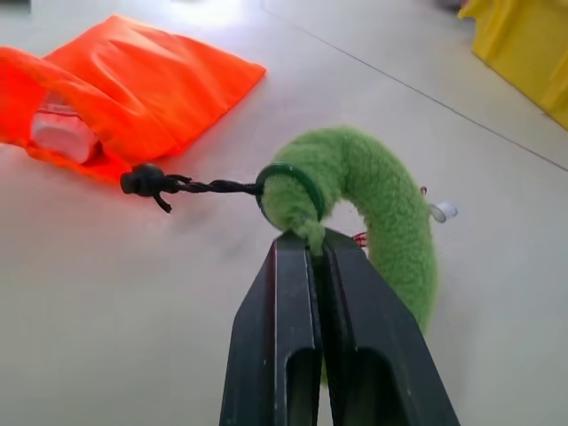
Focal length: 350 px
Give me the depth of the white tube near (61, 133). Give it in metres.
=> Close to 0.207 metres.
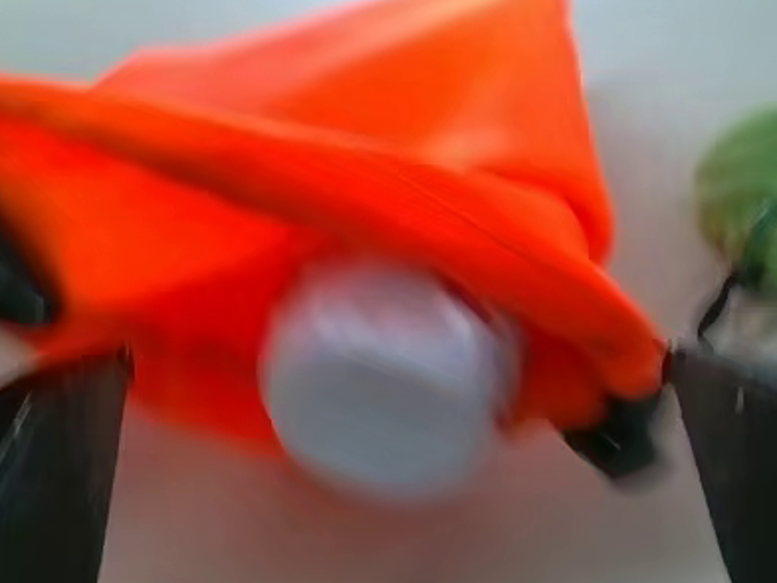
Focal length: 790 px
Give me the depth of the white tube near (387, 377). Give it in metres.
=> Close to 0.093 metres.
